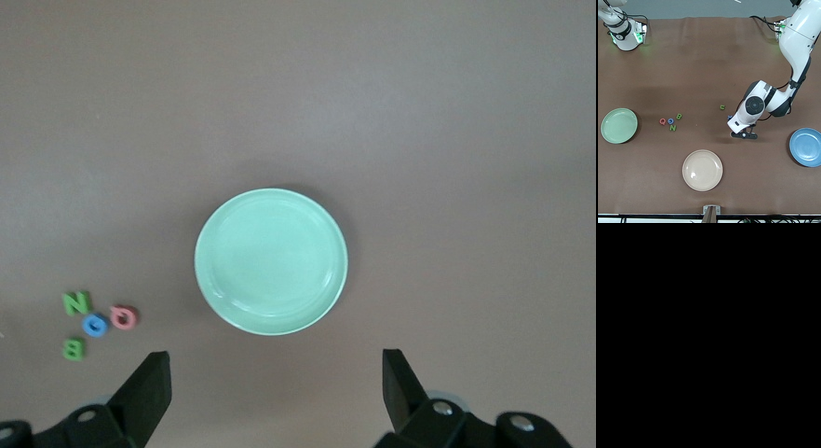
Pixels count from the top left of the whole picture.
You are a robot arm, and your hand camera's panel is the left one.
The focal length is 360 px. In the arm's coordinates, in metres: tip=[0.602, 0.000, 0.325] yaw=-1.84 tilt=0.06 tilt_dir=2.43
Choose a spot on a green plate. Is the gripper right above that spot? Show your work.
Green plate: at (271, 260)
Where the gripper would land: (296, 228)
Gap right in the picture ≈ -0.035 m
Gap up in the picture ≈ -0.044 m
Picture right, in the arm's axes = (cos(yaw), sin(yaw)) = (cos(-1.84), sin(-1.84)) = (-0.266, -0.964)
Picture up, in the arm's axes = (-sin(yaw), cos(yaw)) = (0.964, -0.266)
Move = gap right × picture right + gap up × picture up = -0.035 × (-0.266, -0.964) + (-0.044) × (0.964, -0.266) = (-0.033, 0.045) m
New position = tip + move = (0.602, 0.000) + (-0.033, 0.045) = (0.569, 0.045) m
Distance to move = √((-0.033)² + 0.045²) = 0.056 m
Lined up (within 0.02 m)? 0.056 ≥ 0.02, so no
